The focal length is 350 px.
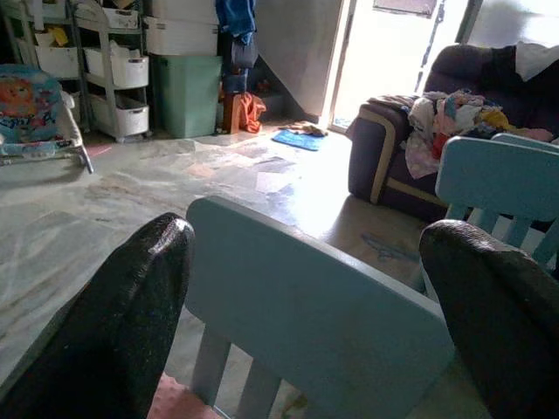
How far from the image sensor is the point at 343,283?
1.309ft

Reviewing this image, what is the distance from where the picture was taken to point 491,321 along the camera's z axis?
0.244 ft

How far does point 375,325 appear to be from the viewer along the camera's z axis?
1.264ft

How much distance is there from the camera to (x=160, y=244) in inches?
3.19

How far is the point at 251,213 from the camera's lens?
465mm

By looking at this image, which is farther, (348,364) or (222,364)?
(222,364)

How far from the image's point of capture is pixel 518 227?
1.047 meters

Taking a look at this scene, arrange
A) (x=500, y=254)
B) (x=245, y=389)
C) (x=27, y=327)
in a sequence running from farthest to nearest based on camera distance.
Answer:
1. (x=27, y=327)
2. (x=245, y=389)
3. (x=500, y=254)

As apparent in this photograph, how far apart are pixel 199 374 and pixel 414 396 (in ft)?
1.073

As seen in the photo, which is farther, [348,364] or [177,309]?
[348,364]

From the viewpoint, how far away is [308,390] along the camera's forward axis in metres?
0.444

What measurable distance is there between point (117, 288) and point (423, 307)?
0.353 metres

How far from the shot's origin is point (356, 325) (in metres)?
0.397

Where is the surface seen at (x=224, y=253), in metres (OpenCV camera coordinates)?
(-0.075, 0.064, 0.481)

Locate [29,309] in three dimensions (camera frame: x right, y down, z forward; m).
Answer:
(-0.760, 0.313, 1.077)

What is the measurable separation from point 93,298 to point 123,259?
0.011 meters

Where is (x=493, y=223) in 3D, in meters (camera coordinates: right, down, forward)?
(0.621, 0.051, 1.046)

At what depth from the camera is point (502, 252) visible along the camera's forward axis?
0.249 feet

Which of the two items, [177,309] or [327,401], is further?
[327,401]

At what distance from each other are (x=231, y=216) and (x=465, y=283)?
0.401m

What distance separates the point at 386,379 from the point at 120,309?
394mm

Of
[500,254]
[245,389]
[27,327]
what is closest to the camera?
[500,254]

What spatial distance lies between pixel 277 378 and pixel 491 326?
45.7 cm
